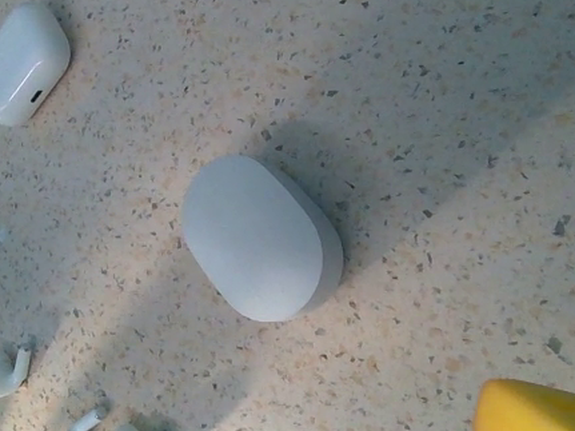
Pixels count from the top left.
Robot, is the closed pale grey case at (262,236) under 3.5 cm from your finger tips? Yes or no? no
